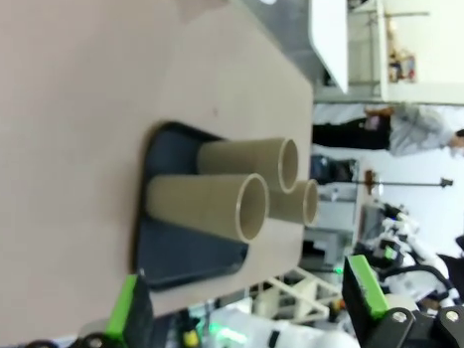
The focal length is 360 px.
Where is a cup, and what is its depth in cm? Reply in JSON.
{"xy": [223, 206], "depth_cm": 43.6}
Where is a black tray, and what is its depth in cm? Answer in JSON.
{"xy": [174, 256], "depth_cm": 56.9}
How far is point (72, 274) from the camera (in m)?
0.40
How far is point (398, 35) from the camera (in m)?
4.28
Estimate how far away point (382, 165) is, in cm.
301.8
